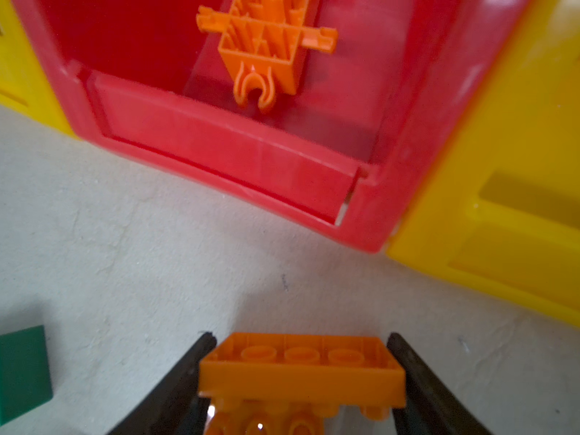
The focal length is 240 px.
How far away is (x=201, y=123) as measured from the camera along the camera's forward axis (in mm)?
77

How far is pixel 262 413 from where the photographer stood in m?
0.084

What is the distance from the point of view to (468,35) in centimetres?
4.0

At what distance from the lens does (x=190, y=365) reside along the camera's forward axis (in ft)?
0.245

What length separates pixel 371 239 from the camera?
2.94 inches

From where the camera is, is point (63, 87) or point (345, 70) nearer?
point (63, 87)

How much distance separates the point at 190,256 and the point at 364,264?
0.080 metres

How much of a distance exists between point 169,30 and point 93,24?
0.105 feet

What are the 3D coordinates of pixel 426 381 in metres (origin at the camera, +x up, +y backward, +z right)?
(-0.041, -0.065, 0.037)

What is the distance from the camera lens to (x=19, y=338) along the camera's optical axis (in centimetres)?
11.2

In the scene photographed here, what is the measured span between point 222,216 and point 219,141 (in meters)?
0.047

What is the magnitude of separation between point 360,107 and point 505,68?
76 millimetres

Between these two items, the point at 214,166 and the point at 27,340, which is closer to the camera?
the point at 214,166

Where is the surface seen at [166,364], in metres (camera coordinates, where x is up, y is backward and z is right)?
(-0.061, -0.112, -0.054)

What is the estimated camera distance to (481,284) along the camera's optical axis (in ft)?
0.231

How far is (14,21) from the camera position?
7.5cm

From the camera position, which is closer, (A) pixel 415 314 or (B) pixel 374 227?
(B) pixel 374 227

